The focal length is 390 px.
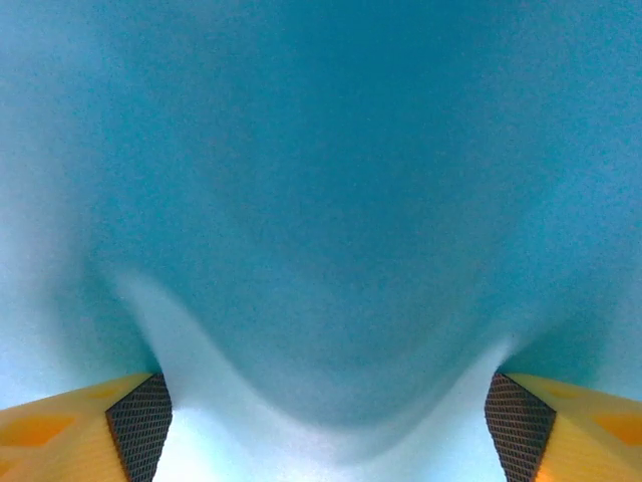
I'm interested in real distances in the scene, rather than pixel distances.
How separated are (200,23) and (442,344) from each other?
76 millimetres

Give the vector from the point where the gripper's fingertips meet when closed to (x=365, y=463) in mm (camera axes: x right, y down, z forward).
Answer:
(10, 24, 13)

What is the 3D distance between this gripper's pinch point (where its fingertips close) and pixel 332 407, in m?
0.005

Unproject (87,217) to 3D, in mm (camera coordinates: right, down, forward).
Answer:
(-43, -5, 72)

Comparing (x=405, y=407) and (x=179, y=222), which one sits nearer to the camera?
(x=179, y=222)

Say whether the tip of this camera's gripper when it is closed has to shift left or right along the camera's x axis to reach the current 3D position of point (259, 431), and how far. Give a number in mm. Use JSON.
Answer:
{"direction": "left", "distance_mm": 18}

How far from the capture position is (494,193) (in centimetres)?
6.9

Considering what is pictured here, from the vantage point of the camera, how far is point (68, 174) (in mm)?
68

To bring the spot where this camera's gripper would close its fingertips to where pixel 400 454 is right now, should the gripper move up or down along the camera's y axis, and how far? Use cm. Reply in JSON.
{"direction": "down", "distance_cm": 2.1}

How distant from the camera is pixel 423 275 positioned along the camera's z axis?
0.254ft

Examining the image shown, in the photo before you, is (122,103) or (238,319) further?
(238,319)

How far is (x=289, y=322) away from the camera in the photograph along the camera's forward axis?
3.27 inches

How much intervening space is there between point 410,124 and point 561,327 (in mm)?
56

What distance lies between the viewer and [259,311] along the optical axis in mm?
82

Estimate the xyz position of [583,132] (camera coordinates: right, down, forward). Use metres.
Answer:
(0.043, -0.019, 0.064)

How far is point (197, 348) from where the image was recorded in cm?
8.7

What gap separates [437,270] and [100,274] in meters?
0.07

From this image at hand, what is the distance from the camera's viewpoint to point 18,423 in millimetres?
68

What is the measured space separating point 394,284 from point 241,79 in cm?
4.6

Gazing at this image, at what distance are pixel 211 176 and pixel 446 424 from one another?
8.2 cm

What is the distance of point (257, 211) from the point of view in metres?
0.07

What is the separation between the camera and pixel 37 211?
0.07 metres

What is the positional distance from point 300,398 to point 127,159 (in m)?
0.06

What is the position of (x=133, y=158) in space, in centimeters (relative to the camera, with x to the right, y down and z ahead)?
(-3.2, -1.5, 6.7)
